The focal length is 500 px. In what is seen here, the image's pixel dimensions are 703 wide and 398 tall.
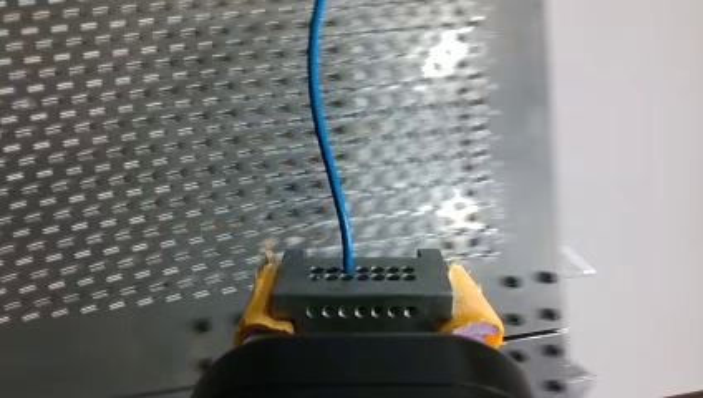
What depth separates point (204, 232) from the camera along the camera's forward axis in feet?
1.22

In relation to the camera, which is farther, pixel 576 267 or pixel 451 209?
pixel 576 267

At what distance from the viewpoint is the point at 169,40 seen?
1.191 feet

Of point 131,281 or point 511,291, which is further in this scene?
point 511,291

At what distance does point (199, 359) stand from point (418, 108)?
25.2 cm

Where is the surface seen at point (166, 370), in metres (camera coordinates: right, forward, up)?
(-0.139, 0.372, -0.117)

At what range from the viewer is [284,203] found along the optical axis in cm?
37.8

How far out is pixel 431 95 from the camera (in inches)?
15.21

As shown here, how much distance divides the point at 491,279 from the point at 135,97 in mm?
303

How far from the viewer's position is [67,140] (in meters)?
0.36

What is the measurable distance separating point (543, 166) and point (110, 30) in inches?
13.41

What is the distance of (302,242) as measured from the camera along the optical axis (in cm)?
38.0

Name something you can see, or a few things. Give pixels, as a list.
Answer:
- dark grey connector (362,291)
- blue cable (327,158)

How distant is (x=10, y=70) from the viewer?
352 mm

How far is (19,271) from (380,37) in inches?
12.35

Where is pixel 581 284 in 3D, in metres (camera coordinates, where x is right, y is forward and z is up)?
(0.192, 0.424, -0.060)

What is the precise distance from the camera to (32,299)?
35.9 cm

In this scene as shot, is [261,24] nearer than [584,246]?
Yes
